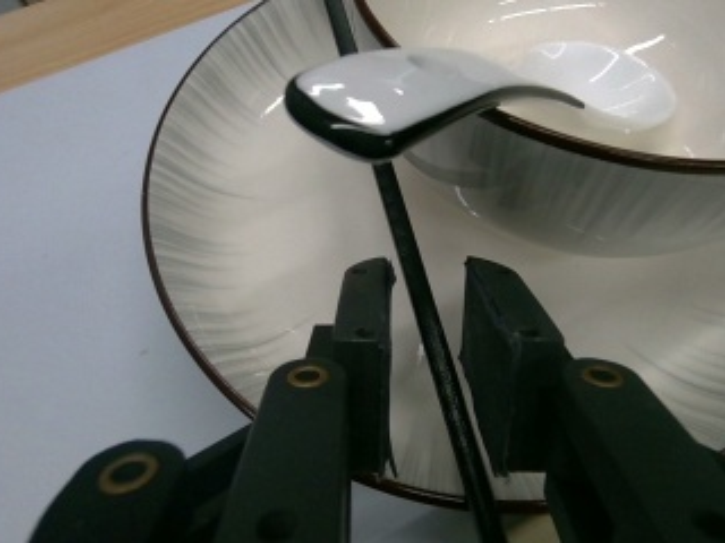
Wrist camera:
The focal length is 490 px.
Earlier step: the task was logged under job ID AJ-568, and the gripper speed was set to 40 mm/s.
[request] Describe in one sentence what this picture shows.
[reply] A black two-jawed gripper reaches toward a thin black stick lying across a cream plate with a dark rim, beside a matching bowl that holds a white spoon.
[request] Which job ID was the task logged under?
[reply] The task was logged under job ID AJ-568.
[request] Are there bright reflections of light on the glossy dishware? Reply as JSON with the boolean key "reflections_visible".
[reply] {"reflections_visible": true}
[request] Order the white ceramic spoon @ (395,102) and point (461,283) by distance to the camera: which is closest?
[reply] the white ceramic spoon @ (395,102)
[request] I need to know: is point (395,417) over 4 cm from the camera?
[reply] yes
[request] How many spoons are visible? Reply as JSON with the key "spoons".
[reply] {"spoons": 1}
